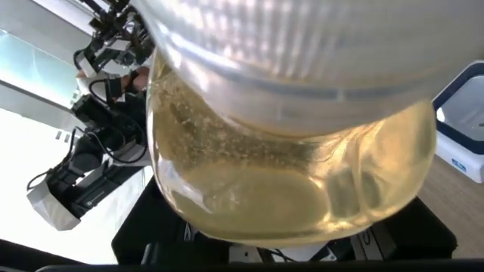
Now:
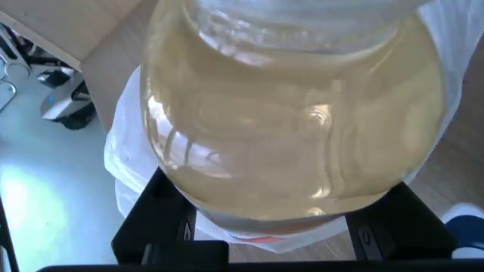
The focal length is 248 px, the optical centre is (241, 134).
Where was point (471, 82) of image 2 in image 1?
out of view
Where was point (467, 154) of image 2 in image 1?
out of view
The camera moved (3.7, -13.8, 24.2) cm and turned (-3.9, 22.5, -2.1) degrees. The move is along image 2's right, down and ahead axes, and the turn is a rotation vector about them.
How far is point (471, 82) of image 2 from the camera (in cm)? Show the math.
Match in image 1: out of view, so can't triangulate
Depth by eye ≈ 20.4 cm
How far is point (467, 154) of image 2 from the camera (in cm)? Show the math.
Match in image 1: out of view, so can't triangulate
Depth by eye ≈ 18.5 cm
